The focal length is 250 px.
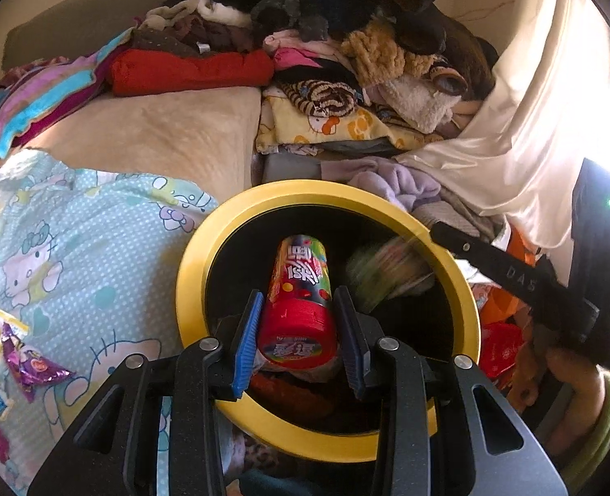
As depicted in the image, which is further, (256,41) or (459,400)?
(256,41)

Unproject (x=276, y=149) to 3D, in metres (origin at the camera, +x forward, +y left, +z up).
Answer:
(0.734, 0.087, 0.304)

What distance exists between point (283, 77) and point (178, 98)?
352mm

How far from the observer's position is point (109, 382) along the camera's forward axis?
0.173 ft

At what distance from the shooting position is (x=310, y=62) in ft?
2.025

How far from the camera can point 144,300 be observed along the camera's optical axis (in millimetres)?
171

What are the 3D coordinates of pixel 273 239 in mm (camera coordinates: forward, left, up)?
(259, 33, 9)

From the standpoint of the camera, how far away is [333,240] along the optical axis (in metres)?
0.297

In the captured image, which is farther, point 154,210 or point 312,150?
point 312,150

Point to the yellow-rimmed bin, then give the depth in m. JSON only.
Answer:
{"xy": [198, 272], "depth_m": 0.169}

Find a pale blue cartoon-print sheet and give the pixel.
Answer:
(72, 243)

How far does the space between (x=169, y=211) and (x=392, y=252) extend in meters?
0.254

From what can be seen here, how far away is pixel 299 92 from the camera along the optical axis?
644 mm

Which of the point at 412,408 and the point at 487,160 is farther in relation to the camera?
the point at 487,160

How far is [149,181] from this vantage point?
0.243m

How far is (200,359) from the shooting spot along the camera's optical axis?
70 millimetres

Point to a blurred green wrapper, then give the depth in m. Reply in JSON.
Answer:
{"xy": [386, 268], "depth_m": 0.280}

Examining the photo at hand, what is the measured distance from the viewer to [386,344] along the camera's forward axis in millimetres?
78

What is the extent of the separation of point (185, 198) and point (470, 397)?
0.308m

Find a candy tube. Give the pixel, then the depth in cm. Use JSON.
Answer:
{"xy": [299, 305], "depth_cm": 10.5}

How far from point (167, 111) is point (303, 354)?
0.556 m
